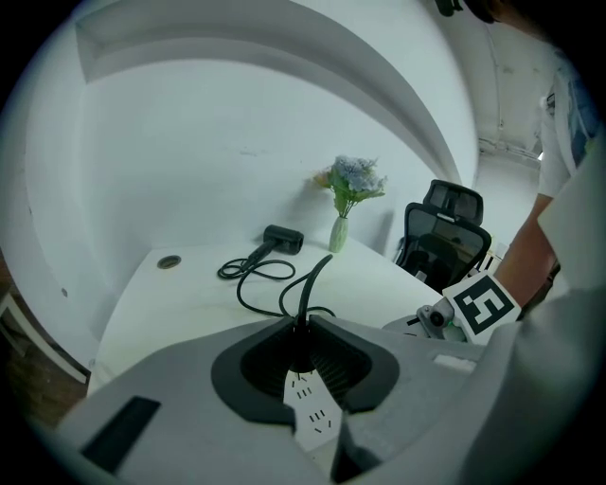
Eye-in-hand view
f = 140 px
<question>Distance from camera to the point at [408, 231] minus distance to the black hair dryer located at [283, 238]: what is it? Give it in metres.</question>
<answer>Around 0.400 meters.</answer>
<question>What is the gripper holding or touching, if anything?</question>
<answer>It seems to be holding the end of a black power cord.</answer>
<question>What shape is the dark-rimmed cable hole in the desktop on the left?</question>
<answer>Round</answer>
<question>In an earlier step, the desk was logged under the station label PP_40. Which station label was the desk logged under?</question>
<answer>PP_40</answer>
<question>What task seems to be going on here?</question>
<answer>An appliance's cord is being plugged into a power strip.</answer>
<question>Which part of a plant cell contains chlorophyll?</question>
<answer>The chloroplast</answer>
